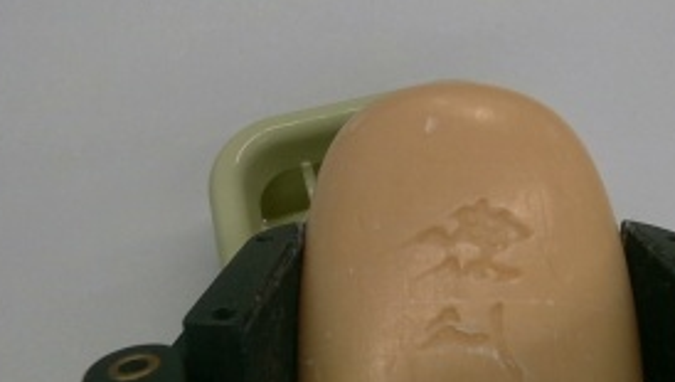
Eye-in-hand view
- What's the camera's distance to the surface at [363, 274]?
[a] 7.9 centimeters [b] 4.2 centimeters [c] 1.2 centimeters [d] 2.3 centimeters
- [a] 7.9 centimeters
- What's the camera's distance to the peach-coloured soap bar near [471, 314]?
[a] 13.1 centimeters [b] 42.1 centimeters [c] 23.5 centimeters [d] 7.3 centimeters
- [d] 7.3 centimeters
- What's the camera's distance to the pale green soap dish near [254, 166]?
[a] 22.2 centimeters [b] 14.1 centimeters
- [b] 14.1 centimeters
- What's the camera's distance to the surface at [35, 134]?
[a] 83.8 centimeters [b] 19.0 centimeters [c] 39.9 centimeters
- [b] 19.0 centimeters
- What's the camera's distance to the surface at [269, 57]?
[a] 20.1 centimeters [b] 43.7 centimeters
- [a] 20.1 centimeters
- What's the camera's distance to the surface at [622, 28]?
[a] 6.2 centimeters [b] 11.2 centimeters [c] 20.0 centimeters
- [c] 20.0 centimeters
